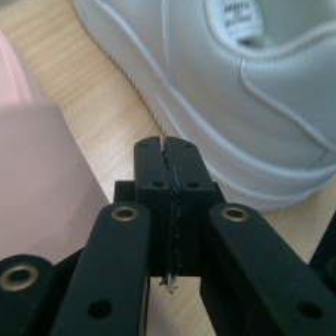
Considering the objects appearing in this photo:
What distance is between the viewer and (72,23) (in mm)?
228

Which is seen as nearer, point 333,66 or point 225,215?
point 225,215

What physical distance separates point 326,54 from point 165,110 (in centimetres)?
8.6

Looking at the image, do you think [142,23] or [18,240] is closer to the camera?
[18,240]

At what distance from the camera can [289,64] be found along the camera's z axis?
11.1 centimetres

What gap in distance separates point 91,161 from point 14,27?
12.2cm

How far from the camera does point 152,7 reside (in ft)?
0.515

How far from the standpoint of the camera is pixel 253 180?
0.148m

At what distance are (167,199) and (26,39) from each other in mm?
188

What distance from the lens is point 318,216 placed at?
18.2cm

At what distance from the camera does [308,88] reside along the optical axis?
11.3 centimetres

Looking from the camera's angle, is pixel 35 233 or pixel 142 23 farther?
pixel 142 23

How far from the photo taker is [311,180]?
0.480ft

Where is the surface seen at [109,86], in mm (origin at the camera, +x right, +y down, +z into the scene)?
(-38, -51, 203)

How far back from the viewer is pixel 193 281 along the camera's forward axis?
0.491 ft

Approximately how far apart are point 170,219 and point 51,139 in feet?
0.382

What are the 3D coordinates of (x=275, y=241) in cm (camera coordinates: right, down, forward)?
(2.2, 1.5, 6.7)
